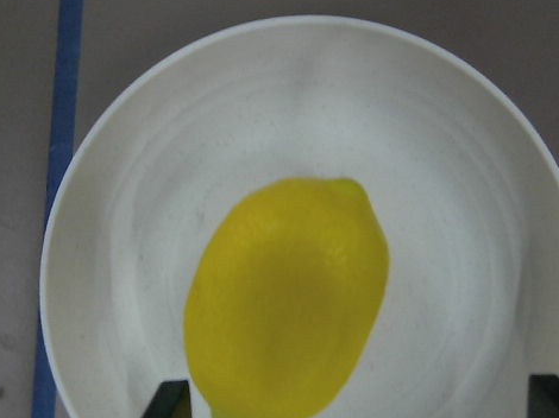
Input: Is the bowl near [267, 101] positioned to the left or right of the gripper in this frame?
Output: left
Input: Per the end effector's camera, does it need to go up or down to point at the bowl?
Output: up
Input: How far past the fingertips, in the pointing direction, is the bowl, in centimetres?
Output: 7
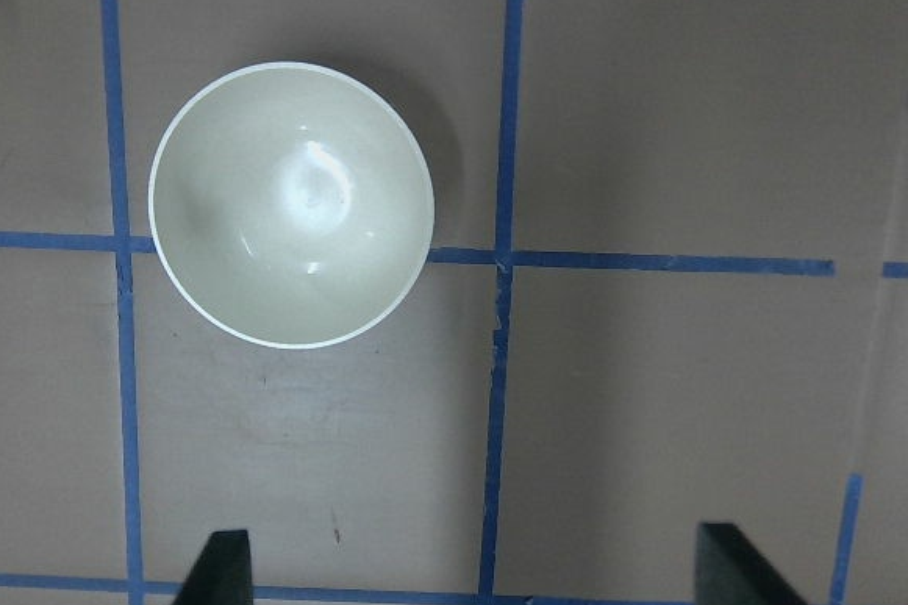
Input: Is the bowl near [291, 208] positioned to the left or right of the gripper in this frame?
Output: left
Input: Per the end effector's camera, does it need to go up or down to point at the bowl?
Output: up
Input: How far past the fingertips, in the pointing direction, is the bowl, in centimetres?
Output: 30
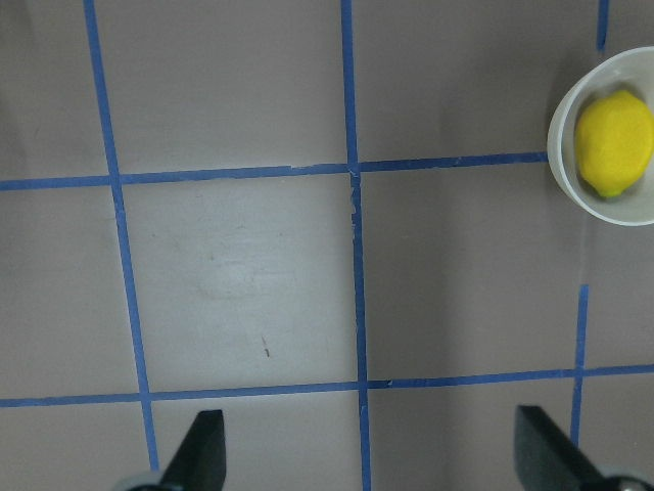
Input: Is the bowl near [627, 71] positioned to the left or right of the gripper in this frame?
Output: right
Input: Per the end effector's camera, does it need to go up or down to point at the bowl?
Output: up
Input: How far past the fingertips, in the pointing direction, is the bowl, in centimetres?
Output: 30
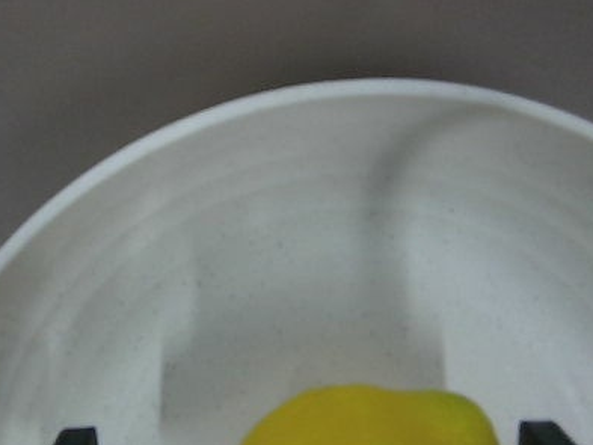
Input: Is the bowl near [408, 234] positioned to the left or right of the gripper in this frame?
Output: right
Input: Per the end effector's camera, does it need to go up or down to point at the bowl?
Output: up
